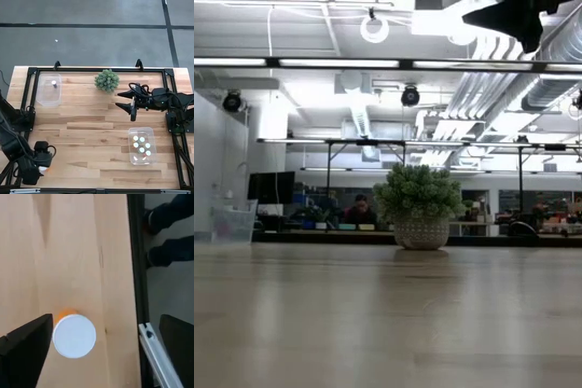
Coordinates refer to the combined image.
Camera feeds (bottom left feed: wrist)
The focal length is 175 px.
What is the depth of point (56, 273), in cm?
24.6
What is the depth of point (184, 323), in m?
0.090
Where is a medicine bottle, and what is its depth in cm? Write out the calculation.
Location: (74, 335)
Edges: (70, 358), (79, 312)
Apparent size = √((79 − 70)² + (358 − 312)²) = 47 px
Physical size ≈ 5.0 cm
Depth = focal length × physical size ÷ apparent size = 175 × 5.0 ÷ 47 = 18.6 cm
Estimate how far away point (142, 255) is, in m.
0.280
